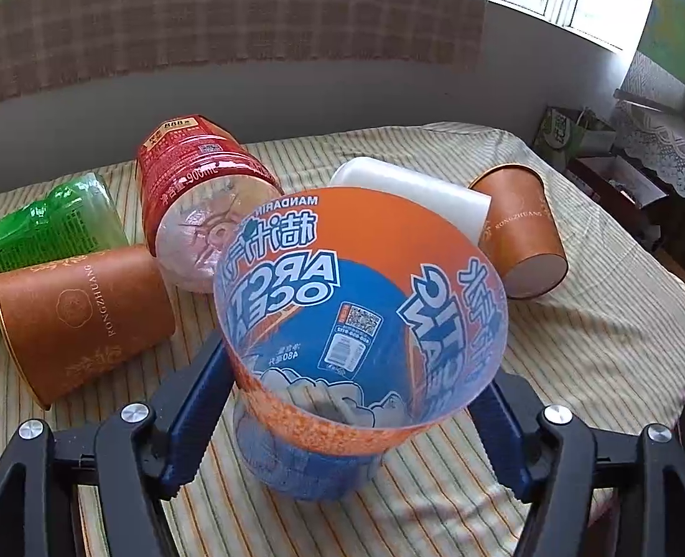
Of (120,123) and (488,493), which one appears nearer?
(488,493)

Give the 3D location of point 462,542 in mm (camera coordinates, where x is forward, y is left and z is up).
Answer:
(141, -54, -124)

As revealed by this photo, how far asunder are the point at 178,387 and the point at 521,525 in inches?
6.79

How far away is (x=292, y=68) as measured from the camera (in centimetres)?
42.0

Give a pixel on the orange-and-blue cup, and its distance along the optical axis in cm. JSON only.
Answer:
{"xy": [360, 306], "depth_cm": 11.1}

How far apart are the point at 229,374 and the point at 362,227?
5.3cm

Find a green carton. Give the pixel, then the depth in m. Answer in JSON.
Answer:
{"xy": [30, 238], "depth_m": 0.157}

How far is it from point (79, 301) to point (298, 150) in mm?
272

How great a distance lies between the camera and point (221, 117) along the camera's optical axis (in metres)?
0.422

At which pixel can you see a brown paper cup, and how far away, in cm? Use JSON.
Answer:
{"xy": [86, 318], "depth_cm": 13.9}

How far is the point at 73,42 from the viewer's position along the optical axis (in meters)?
0.272

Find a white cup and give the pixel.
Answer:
(416, 194)

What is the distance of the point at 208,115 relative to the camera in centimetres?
41.2

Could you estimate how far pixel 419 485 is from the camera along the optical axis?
16.2 cm

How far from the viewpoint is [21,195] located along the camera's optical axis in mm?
256

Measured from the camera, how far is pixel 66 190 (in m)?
0.173

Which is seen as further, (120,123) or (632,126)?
(632,126)

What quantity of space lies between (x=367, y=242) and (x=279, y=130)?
41.7 centimetres

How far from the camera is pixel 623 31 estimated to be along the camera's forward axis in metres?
1.158

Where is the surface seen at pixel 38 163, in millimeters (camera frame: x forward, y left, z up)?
(334, 363, 124)

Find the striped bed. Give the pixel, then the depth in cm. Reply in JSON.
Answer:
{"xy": [279, 542], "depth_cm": 13.5}

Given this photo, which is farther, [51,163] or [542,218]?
[51,163]

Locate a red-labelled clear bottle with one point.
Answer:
(198, 194)
